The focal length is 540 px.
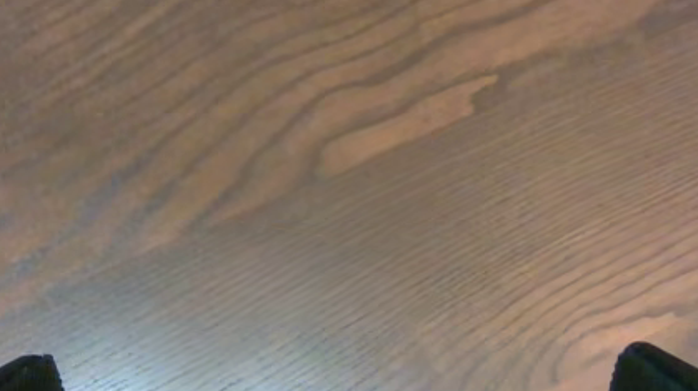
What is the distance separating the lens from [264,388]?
0.995ft

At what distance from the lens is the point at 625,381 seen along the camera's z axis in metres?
0.092

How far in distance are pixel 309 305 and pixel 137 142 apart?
0.426ft

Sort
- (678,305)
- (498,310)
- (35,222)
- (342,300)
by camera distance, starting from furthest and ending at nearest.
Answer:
(678,305)
(498,310)
(342,300)
(35,222)

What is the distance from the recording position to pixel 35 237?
271 mm

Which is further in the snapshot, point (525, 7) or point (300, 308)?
point (525, 7)

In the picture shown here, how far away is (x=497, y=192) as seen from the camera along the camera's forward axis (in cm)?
33.0

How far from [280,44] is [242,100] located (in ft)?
0.124

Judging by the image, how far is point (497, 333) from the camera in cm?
33.5

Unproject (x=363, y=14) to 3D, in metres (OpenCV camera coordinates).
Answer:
(0.008, -0.102, 0.306)

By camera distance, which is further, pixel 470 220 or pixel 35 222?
pixel 470 220

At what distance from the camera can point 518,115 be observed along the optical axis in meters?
0.331

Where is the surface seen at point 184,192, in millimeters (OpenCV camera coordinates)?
(-89, -2, 287)

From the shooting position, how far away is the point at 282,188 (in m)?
0.300

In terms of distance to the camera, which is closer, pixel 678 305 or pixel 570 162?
pixel 570 162

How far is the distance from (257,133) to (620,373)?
0.232m

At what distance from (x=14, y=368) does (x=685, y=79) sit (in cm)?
39.9

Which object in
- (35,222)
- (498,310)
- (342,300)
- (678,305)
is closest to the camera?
(35,222)

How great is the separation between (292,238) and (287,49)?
0.105 m

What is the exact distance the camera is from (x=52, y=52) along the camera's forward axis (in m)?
0.268

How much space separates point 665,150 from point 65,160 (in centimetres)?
36.0

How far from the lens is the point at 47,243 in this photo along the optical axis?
27.2 centimetres

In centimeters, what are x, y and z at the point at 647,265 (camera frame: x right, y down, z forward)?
(19.2, 4.5, 35.8)
